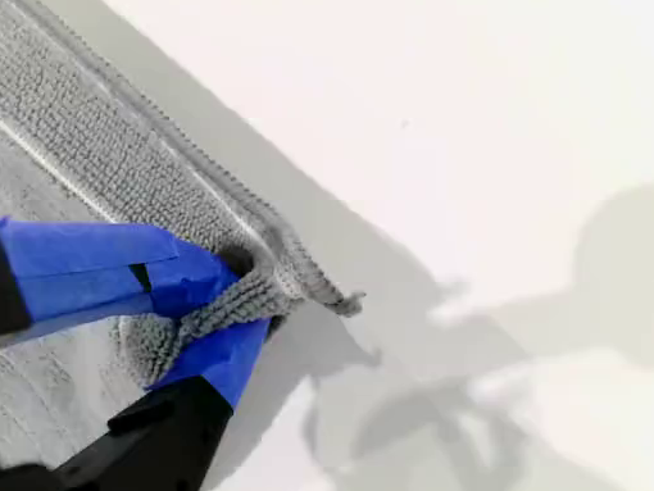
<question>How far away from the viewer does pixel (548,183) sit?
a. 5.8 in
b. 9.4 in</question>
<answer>a</answer>
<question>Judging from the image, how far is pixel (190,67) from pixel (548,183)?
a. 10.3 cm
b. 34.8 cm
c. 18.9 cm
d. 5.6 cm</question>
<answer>a</answer>
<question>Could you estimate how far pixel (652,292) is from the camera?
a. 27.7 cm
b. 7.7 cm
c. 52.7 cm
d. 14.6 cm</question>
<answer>d</answer>
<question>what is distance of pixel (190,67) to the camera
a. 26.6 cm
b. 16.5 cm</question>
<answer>b</answer>
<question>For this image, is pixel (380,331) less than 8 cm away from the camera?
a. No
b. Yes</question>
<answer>a</answer>
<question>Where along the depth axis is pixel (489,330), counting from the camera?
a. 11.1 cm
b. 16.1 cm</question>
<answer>b</answer>
